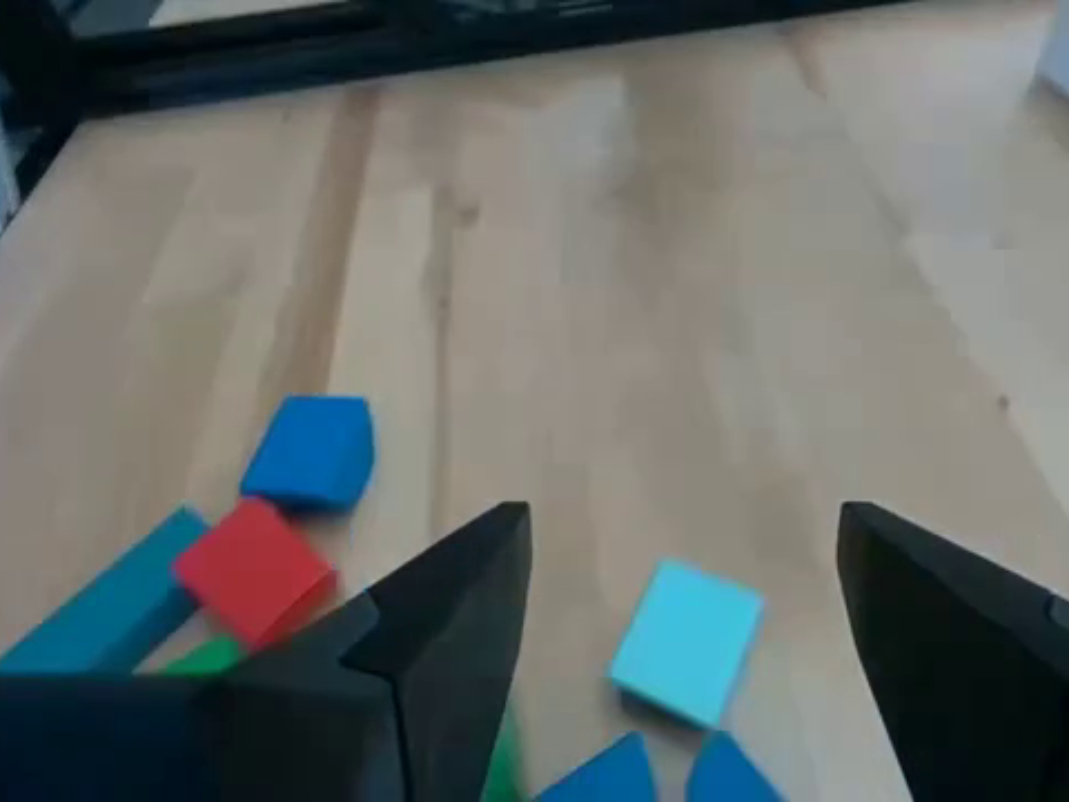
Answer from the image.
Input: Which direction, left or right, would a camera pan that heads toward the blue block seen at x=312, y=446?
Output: Left.
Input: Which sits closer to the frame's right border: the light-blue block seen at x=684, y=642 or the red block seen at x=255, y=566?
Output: The light-blue block.
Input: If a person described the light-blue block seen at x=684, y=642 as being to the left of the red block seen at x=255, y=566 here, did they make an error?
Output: Yes.
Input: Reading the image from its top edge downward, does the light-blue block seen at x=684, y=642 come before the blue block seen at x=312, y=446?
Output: No.
